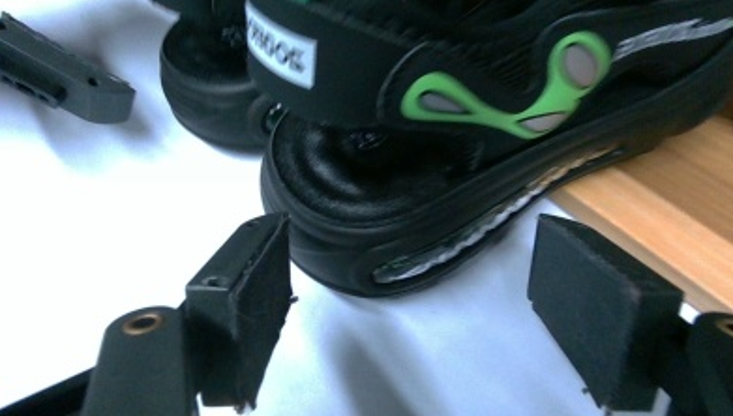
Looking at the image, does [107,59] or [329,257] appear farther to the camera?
[107,59]

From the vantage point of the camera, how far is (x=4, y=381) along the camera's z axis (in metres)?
0.126

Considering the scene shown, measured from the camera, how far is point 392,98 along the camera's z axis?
8.8 centimetres

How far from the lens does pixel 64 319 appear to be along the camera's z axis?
136 mm

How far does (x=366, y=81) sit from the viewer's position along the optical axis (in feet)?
0.278

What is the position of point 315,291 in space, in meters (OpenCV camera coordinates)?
(-0.016, 0.027, 0.133)

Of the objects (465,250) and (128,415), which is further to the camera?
(465,250)

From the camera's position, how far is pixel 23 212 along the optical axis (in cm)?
16.3

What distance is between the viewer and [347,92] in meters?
0.086

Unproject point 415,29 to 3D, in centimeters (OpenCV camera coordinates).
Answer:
(1.0, -3.5, 8.0)

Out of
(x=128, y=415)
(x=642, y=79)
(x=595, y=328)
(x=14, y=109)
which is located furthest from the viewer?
(x=14, y=109)

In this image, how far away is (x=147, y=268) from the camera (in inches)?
5.65

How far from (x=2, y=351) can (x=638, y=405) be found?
0.580 feet

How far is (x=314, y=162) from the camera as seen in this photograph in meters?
0.121

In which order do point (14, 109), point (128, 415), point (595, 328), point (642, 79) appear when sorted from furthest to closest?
point (14, 109)
point (642, 79)
point (595, 328)
point (128, 415)

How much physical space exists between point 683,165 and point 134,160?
0.697 ft

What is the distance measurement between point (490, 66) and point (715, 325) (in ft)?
0.206

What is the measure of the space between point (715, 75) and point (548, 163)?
0.053 metres

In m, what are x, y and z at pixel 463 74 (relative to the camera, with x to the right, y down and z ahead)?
(0.021, -0.029, 0.088)

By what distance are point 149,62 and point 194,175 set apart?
87 mm

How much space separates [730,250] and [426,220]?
9.3 cm

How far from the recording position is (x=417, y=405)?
11.2 cm

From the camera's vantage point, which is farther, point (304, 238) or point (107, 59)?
point (107, 59)
